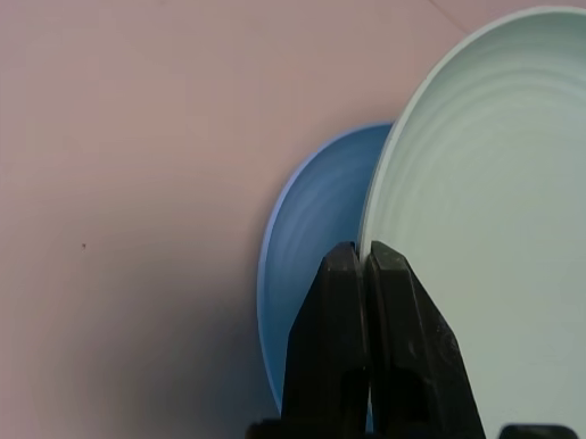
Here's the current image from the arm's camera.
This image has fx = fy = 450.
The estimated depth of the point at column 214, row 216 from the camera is 19 centimetres.
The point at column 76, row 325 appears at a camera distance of 15 centimetres.
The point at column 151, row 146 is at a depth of 19 centimetres.
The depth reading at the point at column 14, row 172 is 17 centimetres.
